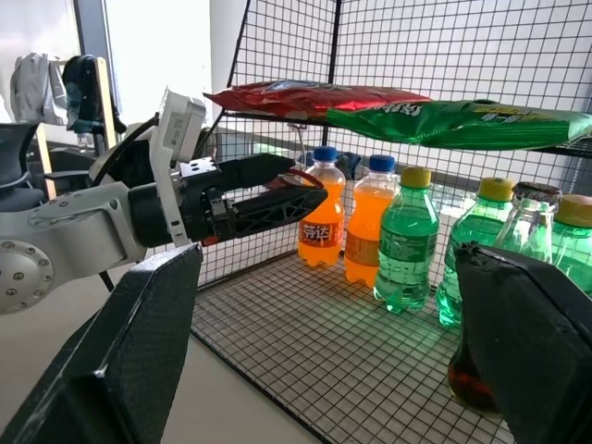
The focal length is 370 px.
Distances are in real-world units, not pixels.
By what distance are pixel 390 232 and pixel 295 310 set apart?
129 millimetres

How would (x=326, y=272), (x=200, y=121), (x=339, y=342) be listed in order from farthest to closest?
(x=326, y=272), (x=339, y=342), (x=200, y=121)

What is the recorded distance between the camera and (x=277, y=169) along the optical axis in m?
0.279

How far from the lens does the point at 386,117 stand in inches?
9.01

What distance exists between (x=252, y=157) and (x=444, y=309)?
0.251 meters

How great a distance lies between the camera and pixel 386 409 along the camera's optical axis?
0.273m

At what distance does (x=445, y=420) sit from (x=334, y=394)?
0.082m

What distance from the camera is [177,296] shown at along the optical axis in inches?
3.24

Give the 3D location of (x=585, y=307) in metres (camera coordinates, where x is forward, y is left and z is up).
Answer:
(0.063, -0.051, -0.015)

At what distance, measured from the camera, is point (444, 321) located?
0.373 m

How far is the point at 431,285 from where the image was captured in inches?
16.38

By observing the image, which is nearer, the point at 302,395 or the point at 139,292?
the point at 139,292

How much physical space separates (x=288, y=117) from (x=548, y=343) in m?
0.262

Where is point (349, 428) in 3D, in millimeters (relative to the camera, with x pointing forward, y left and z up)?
(256, -42, -146)

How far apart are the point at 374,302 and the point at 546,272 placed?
1.156 feet

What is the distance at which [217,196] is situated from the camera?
25.0 cm

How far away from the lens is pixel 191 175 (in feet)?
0.812

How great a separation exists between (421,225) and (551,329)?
30.6cm

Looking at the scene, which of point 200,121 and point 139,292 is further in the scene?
point 200,121

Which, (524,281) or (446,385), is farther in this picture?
(446,385)

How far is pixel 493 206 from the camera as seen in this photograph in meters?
0.325

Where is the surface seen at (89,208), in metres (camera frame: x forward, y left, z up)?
(0.235, 0.130, 0.008)

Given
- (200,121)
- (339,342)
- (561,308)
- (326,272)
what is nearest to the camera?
(561,308)
